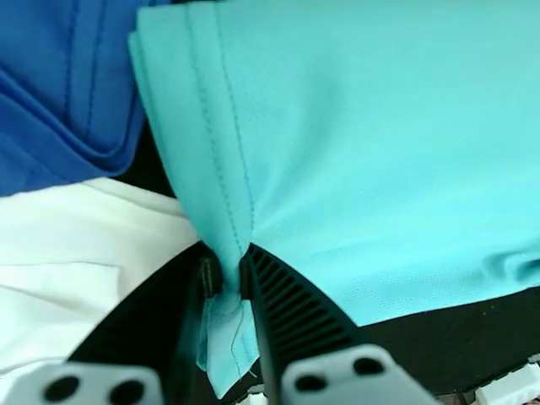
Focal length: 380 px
### Please tell me the depth of pixel (64, 176) as seen from the camera. Measure in centimeters. Answer in a sentence.
The depth is 13.0 cm.

### What's the camera depth reading for the white shirt at (75, 245)? Measure in centimeters. Tell me briefly.
15.4 cm from the camera.

### Need depth of pixel (140, 122) from the camera. Measure in centimeters. Tell me briefly.
12.5 cm or so.

### So is the blue shirt at (59, 93) further from the camera than 27 cm, would you say? Write 1 for yes and 0 for no.
0

